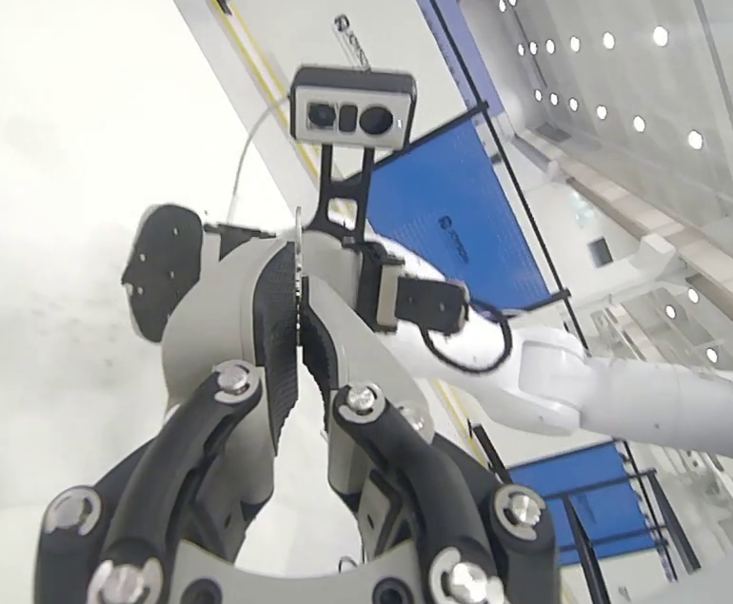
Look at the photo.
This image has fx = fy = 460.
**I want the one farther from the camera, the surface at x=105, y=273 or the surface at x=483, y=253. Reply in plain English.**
Seen from the camera, of the surface at x=105, y=273 and the surface at x=483, y=253 the further one is the surface at x=483, y=253.

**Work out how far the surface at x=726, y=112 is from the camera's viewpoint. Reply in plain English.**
The surface at x=726, y=112 has a depth from the camera of 5285 mm.

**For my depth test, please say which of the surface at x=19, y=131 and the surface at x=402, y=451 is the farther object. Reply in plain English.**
Depth comparison of the surface at x=19, y=131 and the surface at x=402, y=451: the farther is the surface at x=19, y=131.

